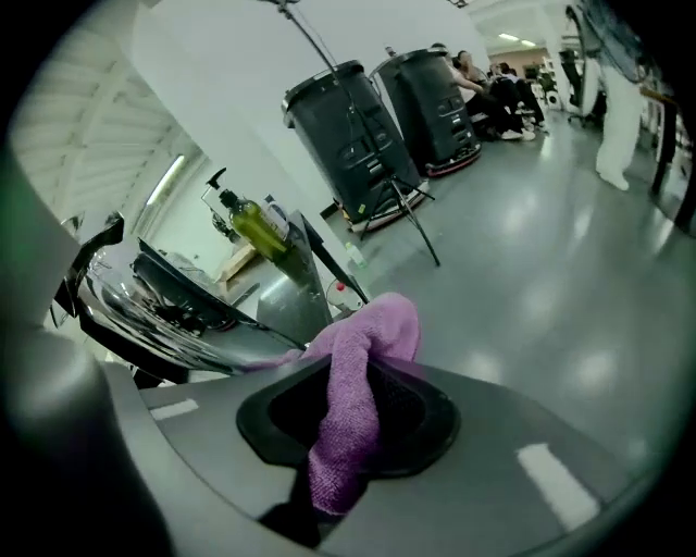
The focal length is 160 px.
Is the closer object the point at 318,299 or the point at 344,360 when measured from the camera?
the point at 344,360

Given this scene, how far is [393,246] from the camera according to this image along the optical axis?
98.3 centimetres

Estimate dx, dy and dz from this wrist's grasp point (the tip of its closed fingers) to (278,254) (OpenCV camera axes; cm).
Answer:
(-13.0, -9.6, 19.0)

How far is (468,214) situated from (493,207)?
17.4cm

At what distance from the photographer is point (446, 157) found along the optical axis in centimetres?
105.3

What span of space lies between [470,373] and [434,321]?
0.244 meters

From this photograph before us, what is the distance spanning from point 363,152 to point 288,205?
534 millimetres

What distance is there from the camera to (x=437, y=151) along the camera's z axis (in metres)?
1.024

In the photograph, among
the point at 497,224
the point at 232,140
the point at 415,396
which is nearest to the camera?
the point at 415,396

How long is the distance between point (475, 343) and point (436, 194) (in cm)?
103.5

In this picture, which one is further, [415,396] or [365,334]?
[365,334]

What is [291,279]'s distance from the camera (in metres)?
0.249

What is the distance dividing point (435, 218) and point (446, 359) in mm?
814

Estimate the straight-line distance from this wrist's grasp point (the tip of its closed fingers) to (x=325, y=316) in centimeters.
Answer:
6.9

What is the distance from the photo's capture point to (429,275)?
759mm

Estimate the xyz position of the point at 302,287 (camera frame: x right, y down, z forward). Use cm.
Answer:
(-6.6, 1.5, 22.1)

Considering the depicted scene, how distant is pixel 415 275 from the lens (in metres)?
0.795

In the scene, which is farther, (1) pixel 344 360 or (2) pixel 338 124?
(2) pixel 338 124

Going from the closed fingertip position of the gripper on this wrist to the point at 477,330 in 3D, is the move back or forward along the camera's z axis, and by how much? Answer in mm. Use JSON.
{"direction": "forward", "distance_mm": 414}

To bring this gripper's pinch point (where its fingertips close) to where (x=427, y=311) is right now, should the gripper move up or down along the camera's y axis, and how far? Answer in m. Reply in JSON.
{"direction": "down", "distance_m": 0.098}

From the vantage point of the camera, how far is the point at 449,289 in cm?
66.8

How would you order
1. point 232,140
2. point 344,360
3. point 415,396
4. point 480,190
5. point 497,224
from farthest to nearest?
point 480,190 → point 497,224 → point 232,140 → point 344,360 → point 415,396

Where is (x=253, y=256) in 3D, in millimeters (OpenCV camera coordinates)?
(-258, -54, 399)

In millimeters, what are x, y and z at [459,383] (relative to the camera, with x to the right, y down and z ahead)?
(55, 54, 66)

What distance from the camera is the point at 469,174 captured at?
1.017 meters

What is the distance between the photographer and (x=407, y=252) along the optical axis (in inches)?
35.54

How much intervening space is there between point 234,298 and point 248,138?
2.402 ft
